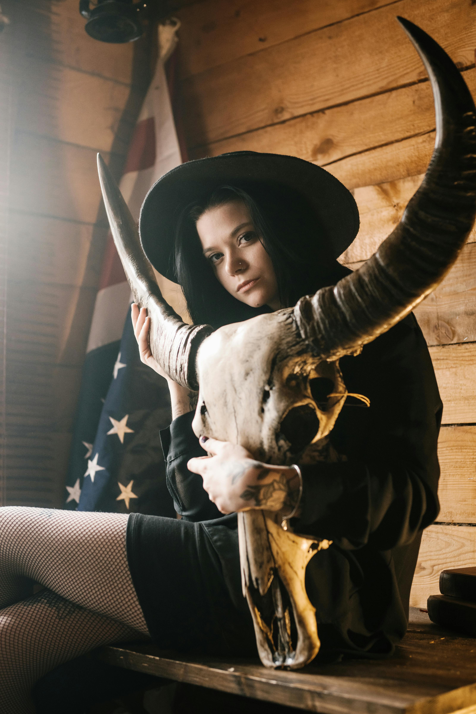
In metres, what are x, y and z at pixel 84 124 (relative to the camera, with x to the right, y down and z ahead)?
(-0.54, -0.82, 2.09)

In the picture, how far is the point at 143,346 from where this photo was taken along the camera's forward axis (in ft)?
3.71

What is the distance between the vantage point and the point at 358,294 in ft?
2.52

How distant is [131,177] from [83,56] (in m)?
0.49

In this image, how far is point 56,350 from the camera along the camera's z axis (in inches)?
78.1

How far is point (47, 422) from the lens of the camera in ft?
6.31

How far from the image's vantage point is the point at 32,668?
99 cm

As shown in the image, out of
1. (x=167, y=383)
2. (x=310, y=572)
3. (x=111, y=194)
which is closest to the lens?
(x=310, y=572)

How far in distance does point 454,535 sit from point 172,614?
80 cm

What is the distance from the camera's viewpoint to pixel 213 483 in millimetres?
829

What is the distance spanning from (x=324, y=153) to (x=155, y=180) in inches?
22.9

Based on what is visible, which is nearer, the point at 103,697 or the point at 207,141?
the point at 103,697

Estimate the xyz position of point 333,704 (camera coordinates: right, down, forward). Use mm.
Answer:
(117, 428, 732)

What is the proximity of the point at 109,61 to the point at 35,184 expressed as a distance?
1.92 feet

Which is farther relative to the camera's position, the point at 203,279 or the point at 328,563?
the point at 203,279

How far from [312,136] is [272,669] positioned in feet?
4.91

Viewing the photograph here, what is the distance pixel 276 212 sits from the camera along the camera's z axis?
113cm

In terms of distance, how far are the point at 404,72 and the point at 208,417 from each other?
49.7 inches

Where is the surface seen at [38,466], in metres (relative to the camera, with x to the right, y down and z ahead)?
(-0.63, 0.34, 1.87)

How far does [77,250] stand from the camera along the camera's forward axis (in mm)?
2051

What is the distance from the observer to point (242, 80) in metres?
2.00

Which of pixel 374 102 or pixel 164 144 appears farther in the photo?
pixel 164 144

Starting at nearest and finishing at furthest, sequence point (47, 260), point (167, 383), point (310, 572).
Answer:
point (310, 572), point (167, 383), point (47, 260)
